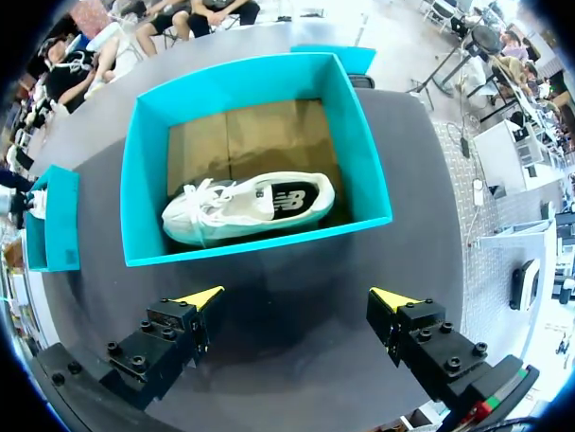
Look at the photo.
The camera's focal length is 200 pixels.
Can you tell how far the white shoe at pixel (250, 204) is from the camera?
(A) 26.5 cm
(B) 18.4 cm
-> A
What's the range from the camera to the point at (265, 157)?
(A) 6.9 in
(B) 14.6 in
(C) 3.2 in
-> B
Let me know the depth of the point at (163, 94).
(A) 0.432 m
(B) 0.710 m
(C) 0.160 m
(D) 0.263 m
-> D
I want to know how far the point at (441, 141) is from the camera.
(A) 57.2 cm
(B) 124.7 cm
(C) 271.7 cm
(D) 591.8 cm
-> B
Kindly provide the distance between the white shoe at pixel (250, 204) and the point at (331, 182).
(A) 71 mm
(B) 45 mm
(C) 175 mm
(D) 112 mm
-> C
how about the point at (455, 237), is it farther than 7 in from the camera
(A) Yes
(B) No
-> A
